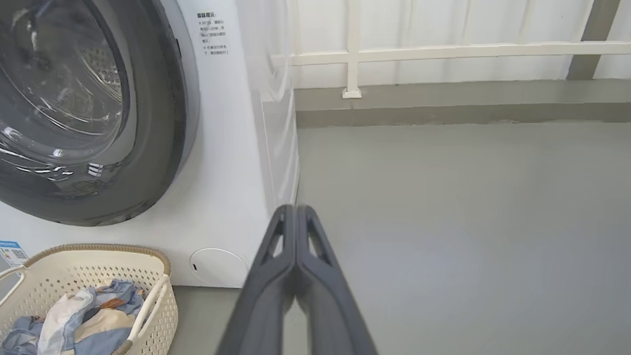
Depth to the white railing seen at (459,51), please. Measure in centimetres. 107.5 centimetres
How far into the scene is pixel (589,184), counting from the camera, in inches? 32.9 inches
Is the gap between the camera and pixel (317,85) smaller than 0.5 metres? nope
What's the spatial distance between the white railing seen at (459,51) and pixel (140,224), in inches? 41.2 inches
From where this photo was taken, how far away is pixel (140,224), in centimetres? 50.8 centimetres
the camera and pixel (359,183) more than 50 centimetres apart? yep
